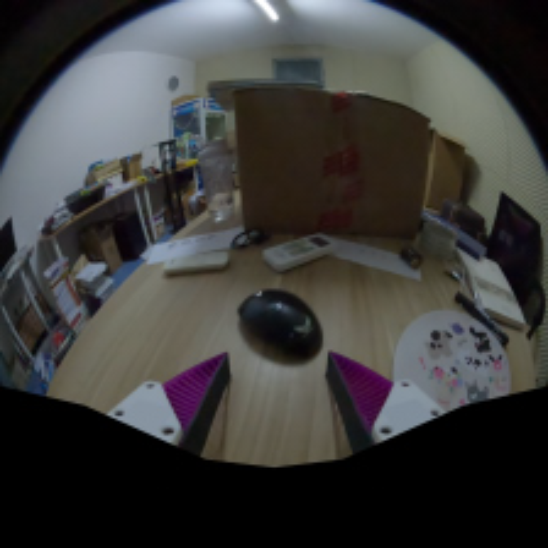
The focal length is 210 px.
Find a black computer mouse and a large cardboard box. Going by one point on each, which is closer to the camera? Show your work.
Black computer mouse: pixel (280, 321), depth ~ 21.5 cm
Large cardboard box: pixel (331, 160), depth ~ 35.6 cm
Depths: 21.5 < 35.6
Answer: black computer mouse
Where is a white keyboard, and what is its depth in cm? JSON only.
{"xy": [196, 262], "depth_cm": 34.9}
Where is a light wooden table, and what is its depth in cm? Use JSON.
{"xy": [148, 331], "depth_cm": 23.6}
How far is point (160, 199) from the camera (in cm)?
248.5
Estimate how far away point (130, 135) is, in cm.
182.3
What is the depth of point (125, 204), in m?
2.04
